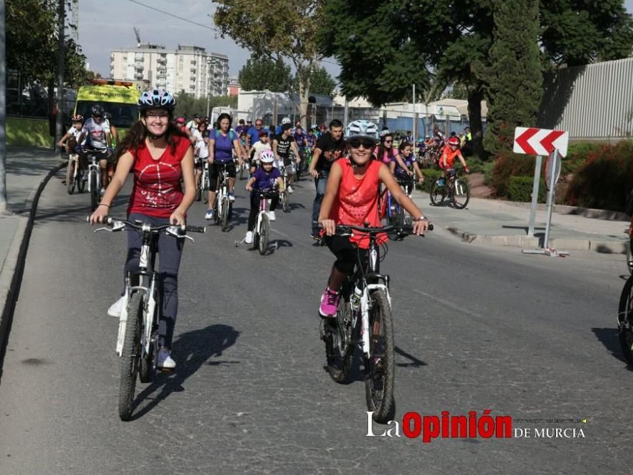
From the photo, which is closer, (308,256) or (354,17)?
(308,256)

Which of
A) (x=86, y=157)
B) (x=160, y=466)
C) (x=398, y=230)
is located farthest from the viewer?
(x=86, y=157)

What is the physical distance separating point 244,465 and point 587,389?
9.43 ft

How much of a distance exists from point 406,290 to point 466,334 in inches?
97.8

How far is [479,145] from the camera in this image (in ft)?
126

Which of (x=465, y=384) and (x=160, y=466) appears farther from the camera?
(x=465, y=384)

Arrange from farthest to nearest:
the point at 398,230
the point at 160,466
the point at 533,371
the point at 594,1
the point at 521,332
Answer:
the point at 594,1, the point at 521,332, the point at 533,371, the point at 398,230, the point at 160,466

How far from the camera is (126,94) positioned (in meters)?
32.7

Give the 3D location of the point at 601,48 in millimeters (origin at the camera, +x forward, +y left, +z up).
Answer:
(39055, -11148, 7390)

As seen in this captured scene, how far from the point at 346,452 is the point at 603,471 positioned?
1292mm

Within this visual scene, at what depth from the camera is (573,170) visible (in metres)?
26.1

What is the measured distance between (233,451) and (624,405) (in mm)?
2682

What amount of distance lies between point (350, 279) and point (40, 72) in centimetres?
4149

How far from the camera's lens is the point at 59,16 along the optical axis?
36.2 metres

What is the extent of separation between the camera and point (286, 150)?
22782mm

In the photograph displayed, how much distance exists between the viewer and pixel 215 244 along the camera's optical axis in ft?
48.8

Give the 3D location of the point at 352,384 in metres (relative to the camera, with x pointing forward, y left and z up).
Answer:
(6.66, -0.24, -0.98)

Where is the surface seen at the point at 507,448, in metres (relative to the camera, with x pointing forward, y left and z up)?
(5.37, -1.02, -1.13)

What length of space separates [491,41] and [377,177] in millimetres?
30835

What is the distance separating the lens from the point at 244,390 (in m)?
6.44

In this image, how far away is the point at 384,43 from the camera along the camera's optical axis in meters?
38.6

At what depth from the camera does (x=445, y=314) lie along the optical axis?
31.5 ft

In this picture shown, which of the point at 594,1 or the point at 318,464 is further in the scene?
the point at 594,1
